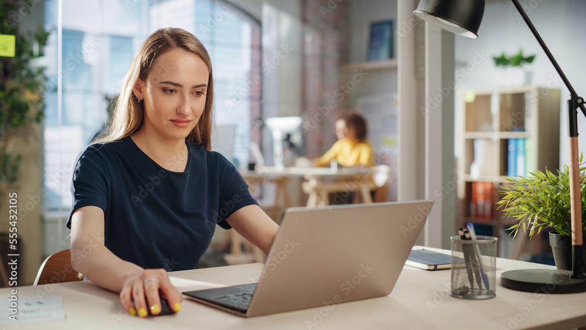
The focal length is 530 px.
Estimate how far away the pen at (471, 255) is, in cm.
93.7
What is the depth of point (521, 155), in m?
2.393
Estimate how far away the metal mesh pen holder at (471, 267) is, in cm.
94.0
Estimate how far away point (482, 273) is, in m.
0.940
